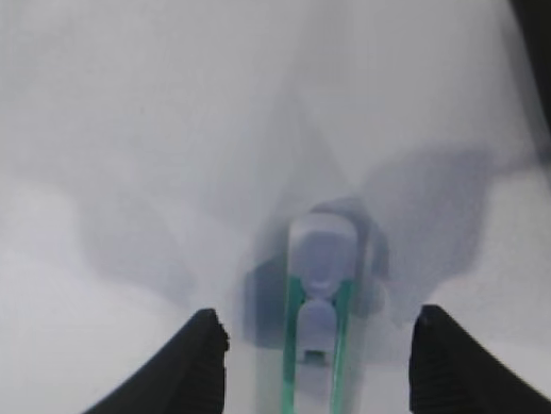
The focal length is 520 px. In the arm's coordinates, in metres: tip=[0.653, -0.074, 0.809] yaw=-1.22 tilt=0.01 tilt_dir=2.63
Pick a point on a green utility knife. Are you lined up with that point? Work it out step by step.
Green utility knife: pixel (315, 402)
Spot straight below the gripper: (313, 323)
Gap right in the image ≈ 0.001 m
Gap up in the image ≈ -0.021 m
Image right, in the arm's axes = (cos(yaw), sin(yaw)) = (cos(-1.22), sin(-1.22)) = (0.344, -0.939)
Image up, in the arm's axes = (-sin(yaw), cos(yaw)) = (0.939, 0.344)
Move = gap right × image right + gap up × image up = 0.001 × (0.344, -0.939) + (-0.021) × (0.939, 0.344) = (-0.019, -0.008) m
New position = tip + move = (0.653, -0.074) + (-0.019, -0.008) = (0.634, -0.082) m
Length of the move = √((-0.019)² + (-0.008)²) = 0.021 m
Lined up (within 0.02 m)? 0.021 ≥ 0.02, so no
